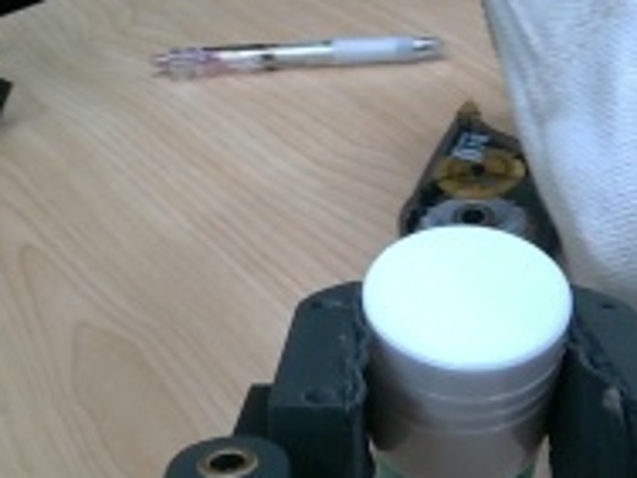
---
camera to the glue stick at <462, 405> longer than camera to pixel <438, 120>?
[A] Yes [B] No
B
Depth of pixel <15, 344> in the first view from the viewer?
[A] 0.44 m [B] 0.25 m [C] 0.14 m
B
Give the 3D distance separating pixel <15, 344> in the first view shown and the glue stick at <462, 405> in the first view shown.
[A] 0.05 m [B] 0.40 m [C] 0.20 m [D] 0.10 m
C
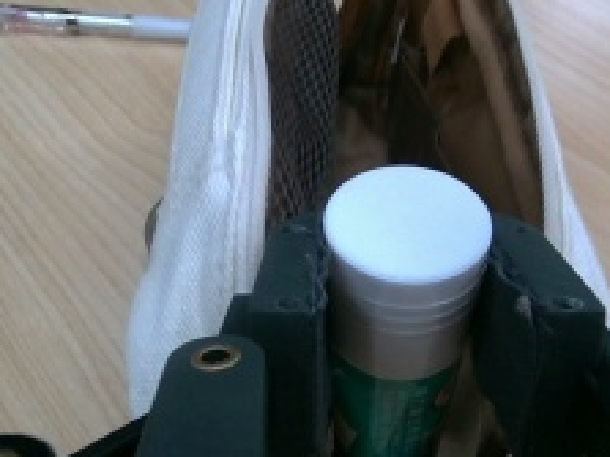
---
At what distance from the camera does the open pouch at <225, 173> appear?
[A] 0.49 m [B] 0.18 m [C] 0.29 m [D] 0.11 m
D
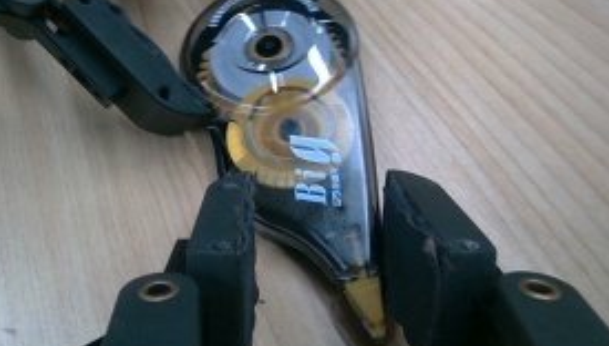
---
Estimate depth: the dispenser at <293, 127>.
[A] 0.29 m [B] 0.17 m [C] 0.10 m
C
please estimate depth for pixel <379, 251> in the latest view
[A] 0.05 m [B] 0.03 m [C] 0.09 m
C
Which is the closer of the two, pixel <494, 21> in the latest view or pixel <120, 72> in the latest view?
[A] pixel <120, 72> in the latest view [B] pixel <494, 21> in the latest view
A
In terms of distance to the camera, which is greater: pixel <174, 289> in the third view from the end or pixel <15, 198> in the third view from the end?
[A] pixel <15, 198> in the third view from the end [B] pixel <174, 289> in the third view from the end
A
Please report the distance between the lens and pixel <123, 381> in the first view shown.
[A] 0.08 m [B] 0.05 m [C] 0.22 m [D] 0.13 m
C
